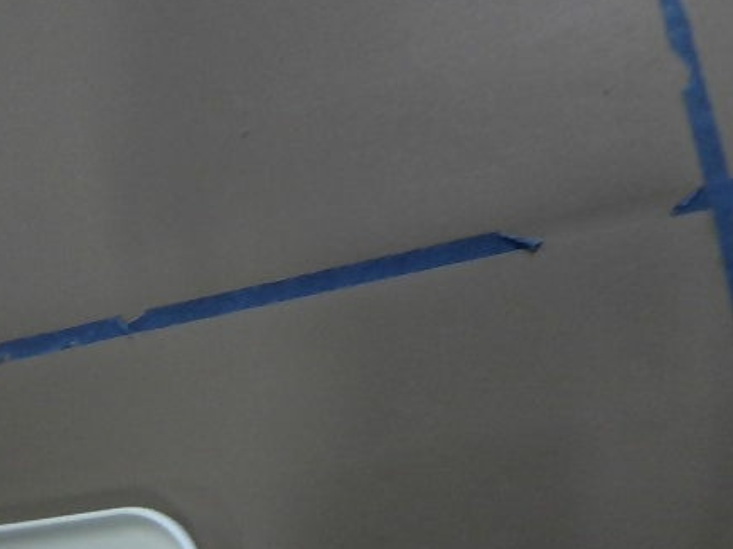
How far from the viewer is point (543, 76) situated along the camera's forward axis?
0.335 meters

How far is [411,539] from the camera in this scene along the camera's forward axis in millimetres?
335

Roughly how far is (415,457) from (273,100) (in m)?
0.174

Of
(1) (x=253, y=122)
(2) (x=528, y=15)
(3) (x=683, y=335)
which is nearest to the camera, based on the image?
(3) (x=683, y=335)

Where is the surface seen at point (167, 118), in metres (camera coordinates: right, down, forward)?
(-0.095, -0.075, 0.371)

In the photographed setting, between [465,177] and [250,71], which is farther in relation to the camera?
[250,71]

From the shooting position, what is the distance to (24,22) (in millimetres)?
392

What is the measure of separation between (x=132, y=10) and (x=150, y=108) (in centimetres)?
5.1

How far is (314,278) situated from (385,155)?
0.209 feet

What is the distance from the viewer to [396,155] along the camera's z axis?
346 mm

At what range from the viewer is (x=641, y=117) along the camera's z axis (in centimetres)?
32.5

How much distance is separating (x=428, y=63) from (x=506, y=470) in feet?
0.590

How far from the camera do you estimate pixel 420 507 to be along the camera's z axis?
335 mm

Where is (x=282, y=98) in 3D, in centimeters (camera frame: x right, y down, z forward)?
(-3.9, -8.2, 35.9)

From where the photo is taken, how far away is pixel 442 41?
345 millimetres

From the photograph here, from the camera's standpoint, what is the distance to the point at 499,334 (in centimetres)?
33.2

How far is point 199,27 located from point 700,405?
0.279 m

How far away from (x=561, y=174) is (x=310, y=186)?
0.364ft

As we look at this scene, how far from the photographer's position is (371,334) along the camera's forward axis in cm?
34.4

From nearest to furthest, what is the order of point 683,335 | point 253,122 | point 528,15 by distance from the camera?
point 683,335
point 528,15
point 253,122

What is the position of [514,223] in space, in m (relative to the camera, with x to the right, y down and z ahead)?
(0.063, -0.022, 0.334)

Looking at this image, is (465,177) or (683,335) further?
(465,177)
